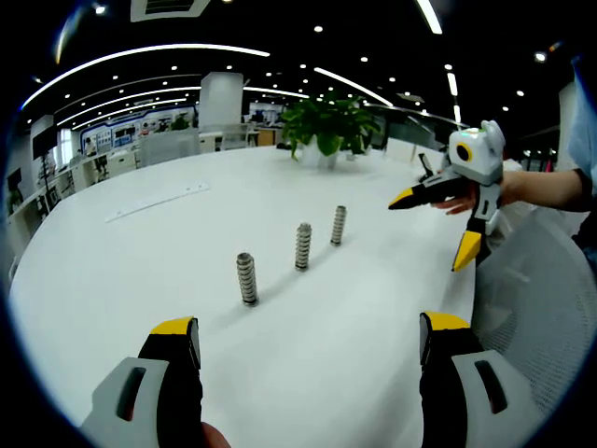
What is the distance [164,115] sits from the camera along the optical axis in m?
4.220

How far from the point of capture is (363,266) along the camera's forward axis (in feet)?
0.821

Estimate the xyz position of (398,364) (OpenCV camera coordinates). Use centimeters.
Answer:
(8.1, 12.1, 13.0)

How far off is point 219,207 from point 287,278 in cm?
23.0

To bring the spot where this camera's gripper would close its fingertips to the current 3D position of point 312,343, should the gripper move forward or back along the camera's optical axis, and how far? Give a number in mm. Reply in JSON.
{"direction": "forward", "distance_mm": 36}

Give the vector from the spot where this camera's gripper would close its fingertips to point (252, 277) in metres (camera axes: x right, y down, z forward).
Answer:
(-0.052, -0.014, 0.051)

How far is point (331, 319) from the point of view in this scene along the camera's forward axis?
0.576 feet

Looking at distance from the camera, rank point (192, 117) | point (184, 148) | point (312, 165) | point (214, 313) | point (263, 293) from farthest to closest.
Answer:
point (192, 117) → point (184, 148) → point (312, 165) → point (263, 293) → point (214, 313)

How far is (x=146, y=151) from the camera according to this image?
0.889 metres

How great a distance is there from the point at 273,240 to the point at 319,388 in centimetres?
21.0

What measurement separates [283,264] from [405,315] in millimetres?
156

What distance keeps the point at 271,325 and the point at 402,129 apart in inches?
244.98

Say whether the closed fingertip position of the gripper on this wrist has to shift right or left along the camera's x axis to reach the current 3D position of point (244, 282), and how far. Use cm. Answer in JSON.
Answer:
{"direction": "left", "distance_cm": 5.8}

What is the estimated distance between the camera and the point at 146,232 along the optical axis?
26.3 centimetres

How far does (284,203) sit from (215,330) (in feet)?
0.977

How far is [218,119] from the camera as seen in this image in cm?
443.4

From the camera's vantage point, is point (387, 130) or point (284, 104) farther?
point (284, 104)

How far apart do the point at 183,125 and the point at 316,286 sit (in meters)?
3.247

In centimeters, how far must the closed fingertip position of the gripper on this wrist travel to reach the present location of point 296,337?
5.7

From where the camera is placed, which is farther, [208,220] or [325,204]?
[325,204]

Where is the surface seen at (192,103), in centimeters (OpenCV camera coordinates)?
(-369.1, -400.4, 468.7)

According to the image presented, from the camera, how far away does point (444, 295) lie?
0.202 meters

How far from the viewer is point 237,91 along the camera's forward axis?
14.442ft

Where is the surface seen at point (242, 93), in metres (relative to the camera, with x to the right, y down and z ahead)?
(-1.842, -3.786, 4.490)

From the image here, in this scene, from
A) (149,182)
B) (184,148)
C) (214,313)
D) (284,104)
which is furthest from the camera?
(284,104)

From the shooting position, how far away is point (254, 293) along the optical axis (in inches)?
6.97

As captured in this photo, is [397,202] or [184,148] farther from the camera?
[184,148]
